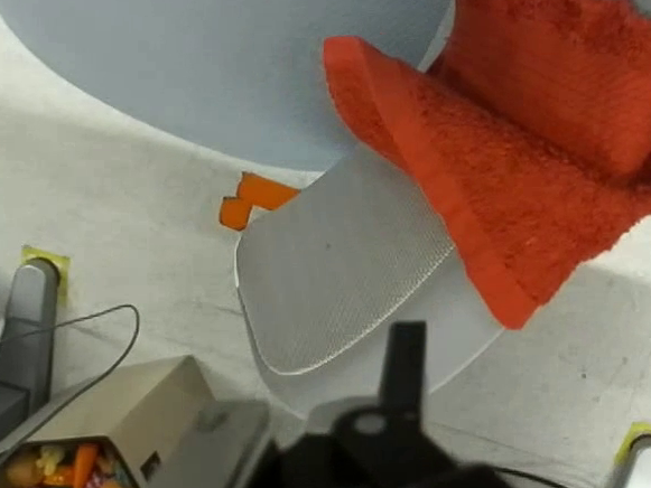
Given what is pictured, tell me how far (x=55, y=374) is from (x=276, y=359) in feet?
3.936

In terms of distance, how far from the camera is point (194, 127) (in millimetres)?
855

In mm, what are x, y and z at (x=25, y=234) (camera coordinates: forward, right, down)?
(1510, -500, -14)

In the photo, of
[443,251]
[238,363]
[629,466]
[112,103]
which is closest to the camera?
[443,251]

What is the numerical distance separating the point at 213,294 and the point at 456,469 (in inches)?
53.62

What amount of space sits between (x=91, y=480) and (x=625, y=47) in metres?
1.223

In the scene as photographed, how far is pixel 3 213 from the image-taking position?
4.953ft

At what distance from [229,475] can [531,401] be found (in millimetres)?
1303

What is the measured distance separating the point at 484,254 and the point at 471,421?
1063 millimetres

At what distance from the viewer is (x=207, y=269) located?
1.432m

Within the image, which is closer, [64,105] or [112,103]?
[112,103]

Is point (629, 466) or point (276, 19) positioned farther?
point (629, 466)

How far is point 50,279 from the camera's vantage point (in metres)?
1.501

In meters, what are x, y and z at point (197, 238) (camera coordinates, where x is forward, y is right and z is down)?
(1.422, -0.206, -0.007)

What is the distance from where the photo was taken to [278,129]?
837mm

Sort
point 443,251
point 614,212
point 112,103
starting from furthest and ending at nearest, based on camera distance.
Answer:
point 112,103, point 443,251, point 614,212

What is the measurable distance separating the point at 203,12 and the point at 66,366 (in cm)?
92.5

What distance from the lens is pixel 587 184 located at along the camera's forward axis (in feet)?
1.119

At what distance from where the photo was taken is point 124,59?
0.855m

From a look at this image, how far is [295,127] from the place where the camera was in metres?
0.833

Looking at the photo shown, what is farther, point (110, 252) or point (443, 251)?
point (110, 252)

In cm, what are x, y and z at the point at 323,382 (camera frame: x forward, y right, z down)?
(43.4, -0.1, 7.2)

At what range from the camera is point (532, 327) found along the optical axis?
4.263 ft
